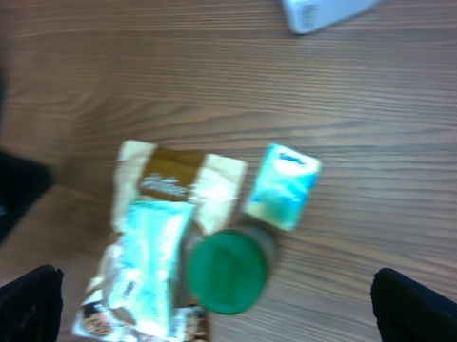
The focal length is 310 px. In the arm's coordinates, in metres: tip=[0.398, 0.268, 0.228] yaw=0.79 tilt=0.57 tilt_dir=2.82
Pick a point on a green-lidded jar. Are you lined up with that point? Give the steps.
Green-lidded jar: at (230, 265)
Going straight down, the gripper lands at: (285, 223)
Offset right in the image ≈ -0.038 m
Offset up in the image ≈ -0.030 m
Image right, in the arm's axes = (cos(yaw), sin(yaw)) = (cos(0.79), sin(0.79)) = (0.704, 0.710)
Image up, in the arm's axes = (-sin(yaw), cos(yaw)) = (-0.710, 0.704)
Move = offset right × image right + offset up × image up = -0.038 × (0.704, 0.710) + (-0.030) × (-0.710, 0.704) = (-0.005, -0.048) m
Goal = tip + move = (0.398, 0.268) + (-0.005, -0.048) = (0.393, 0.220) m
Length of the move = √((-0.005)² + (-0.048)²) = 0.048 m
Lined up (within 0.02 m)? 0.048 ≥ 0.02, so no
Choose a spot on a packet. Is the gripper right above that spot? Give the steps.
Packet: at (177, 185)
Going straight down, the gripper lands at: (285, 223)
Offset right in the image ≈ -0.112 m
Offset up in the image ≈ 0.034 m
Image right, in the arm's axes = (cos(yaw), sin(yaw)) = (cos(0.79), sin(0.79)) = (0.704, 0.710)
Image up, in the arm's axes = (-sin(yaw), cos(yaw)) = (-0.710, 0.704)
Move = offset right × image right + offset up × image up = -0.112 × (0.704, 0.710) + 0.034 × (-0.710, 0.704) = (-0.103, -0.056) m
Goal = tip + move = (0.398, 0.268) + (-0.103, -0.056) = (0.295, 0.212) m
Length of the move = √((-0.103)² + (-0.056)²) = 0.117 m
Lined up (within 0.02 m)? 0.117 ≥ 0.02, so no
